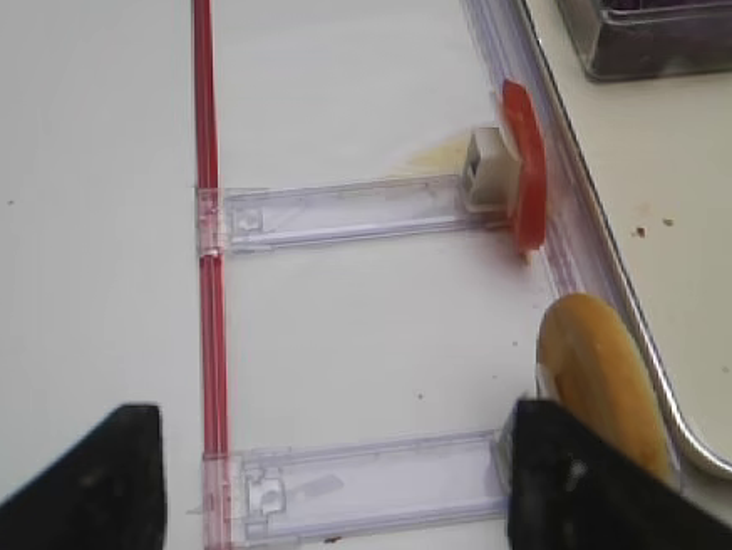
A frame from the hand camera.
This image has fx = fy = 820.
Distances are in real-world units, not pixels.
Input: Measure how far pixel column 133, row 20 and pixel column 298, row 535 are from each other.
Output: 32.4cm
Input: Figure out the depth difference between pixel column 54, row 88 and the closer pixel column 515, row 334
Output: 8.2cm
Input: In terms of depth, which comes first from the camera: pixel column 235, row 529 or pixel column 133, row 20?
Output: pixel column 235, row 529
